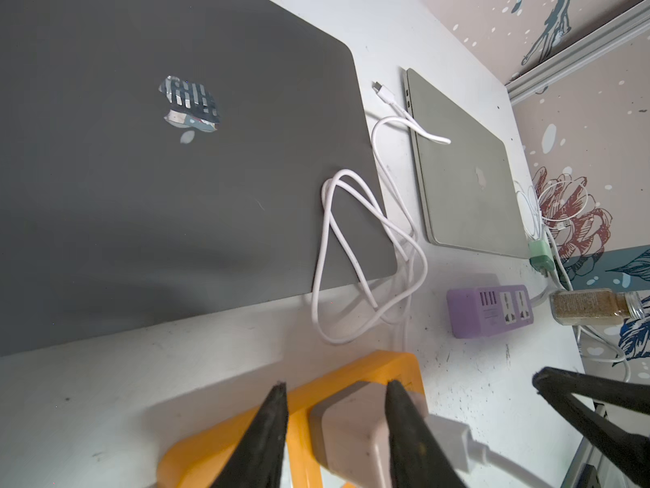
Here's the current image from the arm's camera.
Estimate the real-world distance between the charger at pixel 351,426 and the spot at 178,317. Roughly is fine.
roughly 92 mm
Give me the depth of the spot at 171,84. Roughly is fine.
roughly 151 mm
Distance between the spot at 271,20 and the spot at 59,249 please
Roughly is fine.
roughly 198 mm
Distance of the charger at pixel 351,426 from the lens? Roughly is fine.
roughly 120 mm
